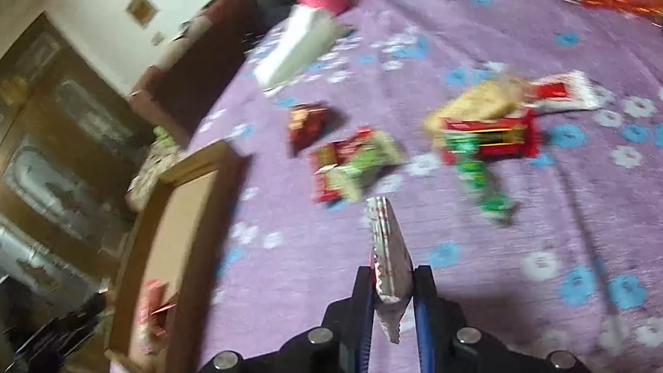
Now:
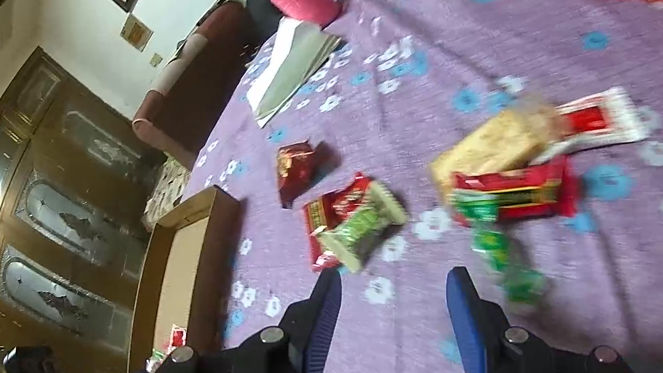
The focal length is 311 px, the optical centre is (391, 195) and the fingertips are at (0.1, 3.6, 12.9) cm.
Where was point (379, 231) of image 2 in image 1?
[378, 167]
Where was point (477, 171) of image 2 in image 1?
[462, 119]
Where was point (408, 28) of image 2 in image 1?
[413, 21]
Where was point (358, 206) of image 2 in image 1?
[360, 148]
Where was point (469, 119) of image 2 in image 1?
[458, 90]
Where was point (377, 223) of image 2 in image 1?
[377, 160]
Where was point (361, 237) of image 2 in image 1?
[363, 170]
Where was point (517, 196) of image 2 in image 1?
[493, 136]
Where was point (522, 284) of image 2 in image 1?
[495, 201]
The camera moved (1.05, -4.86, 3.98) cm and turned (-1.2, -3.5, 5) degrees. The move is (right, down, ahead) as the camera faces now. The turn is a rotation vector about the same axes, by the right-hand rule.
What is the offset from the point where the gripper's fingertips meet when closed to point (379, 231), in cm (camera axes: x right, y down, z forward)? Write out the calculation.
Match in image 1: (378, 167)
Lens distortion: small
With the camera's turn undone = (378, 167) rotated by (1.2, 3.5, -5) degrees = (394, 161)
Disparity in y = 161 - 231 = -70 px
Pixels from centre = 161 - 195 = -34 px
Depth = (focal length × move down - pixels from centre × move ahead) / disparity = (311 × (-4.86) - (-34) × 3.98) / (-70) = (-1511.46 - (-135.32)) / (-70) = -1376.14 / (-70) = 19.7 cm
Right of the camera = (x - centre x) × depth / focal length = (379 - 391) × 19.7 / 311 = -0.8 cm
Down from the camera = (y - centre y) × depth / focal length = (231 - 195) × 19.7 / 311 = 2.3 cm
From the fingertips = (right, down, depth) - fingertips = (-0.8, 2.3, 19.7) - (0.1, 3.6, 12.9) = (-0.9, -1.3, 6.8) cm
Between the fingers? no
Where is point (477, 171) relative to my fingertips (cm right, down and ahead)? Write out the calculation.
Match in image 1: (462, 119)
Lens distortion: small
With the camera's turn undone = (462, 119) rotated by (1.2, 3.5, -5) degrees = (475, 104)
Disparity in y = 104 - 171 = -67 px
Pixels from centre = 104 - 195 = -91 px
Depth = (focal length × move down - pixels from centre × move ahead) / disparity = (311 × (-4.86) - (-91) × 3.98) / (-67) = (-1511.46 - (-362.18)) / (-67) = -1149.28 / (-67) = 17.2 cm
Right of the camera ≈ 4.9 cm
Down from the camera ≈ -1.4 cm
From the fingertips = (right, down, depth) - fingertips = (4.9, -1.4, 17.2) - (0.1, 3.6, 12.9) = (4.8, -5.0, 4.3) cm
Between the fingers? no
